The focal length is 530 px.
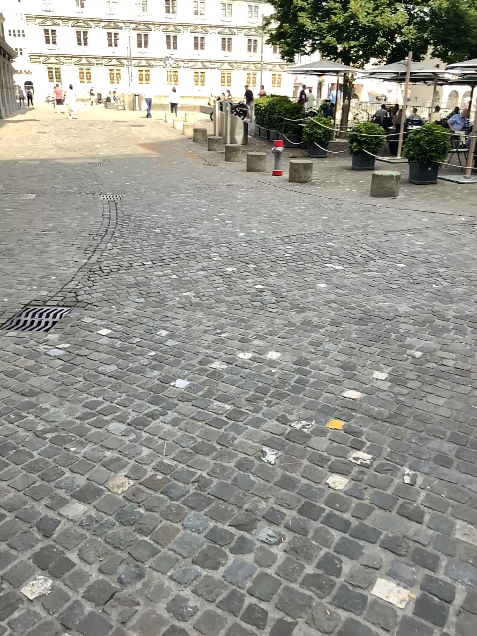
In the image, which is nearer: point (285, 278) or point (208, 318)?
point (208, 318)

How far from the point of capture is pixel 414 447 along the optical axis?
2447 mm

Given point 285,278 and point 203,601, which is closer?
point 203,601

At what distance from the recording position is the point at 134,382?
309 centimetres

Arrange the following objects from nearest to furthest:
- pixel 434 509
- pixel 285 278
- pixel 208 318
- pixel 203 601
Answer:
1. pixel 203 601
2. pixel 434 509
3. pixel 208 318
4. pixel 285 278

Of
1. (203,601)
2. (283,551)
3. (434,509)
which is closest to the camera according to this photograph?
(203,601)

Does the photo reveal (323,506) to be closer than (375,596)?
No

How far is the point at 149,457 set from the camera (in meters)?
2.40

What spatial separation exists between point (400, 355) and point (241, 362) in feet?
3.36

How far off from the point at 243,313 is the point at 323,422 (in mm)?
1613

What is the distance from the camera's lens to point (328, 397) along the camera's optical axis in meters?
2.90

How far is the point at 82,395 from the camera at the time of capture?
2.95m

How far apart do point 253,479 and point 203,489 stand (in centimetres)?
22

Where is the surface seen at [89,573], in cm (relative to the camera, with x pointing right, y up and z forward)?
(-50, -88, 177)

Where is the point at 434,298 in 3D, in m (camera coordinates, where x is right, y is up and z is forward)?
(1.66, 0.11, 4.45)

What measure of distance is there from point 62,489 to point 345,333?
223 centimetres

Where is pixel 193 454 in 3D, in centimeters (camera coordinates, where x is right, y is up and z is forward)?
(-20, -66, 243)

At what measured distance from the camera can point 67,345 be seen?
3621mm

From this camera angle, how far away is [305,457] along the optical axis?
2.40m

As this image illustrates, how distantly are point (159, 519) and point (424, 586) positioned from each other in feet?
3.17

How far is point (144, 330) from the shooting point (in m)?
3.84

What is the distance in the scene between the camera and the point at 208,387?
3033 millimetres

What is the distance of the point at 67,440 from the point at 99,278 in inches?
106
